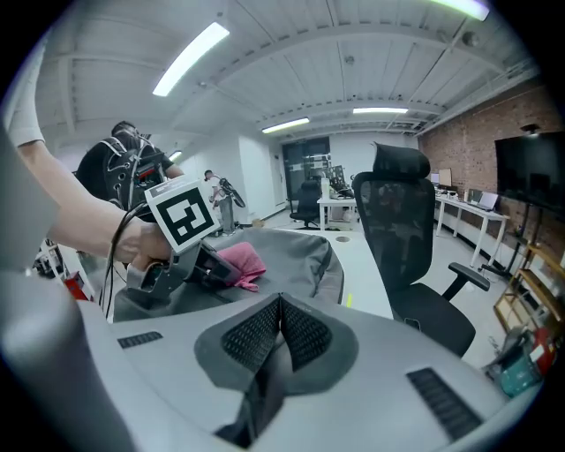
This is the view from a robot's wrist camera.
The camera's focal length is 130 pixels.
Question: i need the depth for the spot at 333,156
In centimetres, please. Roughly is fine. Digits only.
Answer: 402

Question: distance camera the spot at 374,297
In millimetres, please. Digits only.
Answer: 220

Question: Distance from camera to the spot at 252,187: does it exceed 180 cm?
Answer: yes

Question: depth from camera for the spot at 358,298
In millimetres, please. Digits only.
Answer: 229

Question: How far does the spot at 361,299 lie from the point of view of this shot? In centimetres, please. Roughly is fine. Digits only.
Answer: 23

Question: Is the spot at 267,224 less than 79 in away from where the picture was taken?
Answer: no

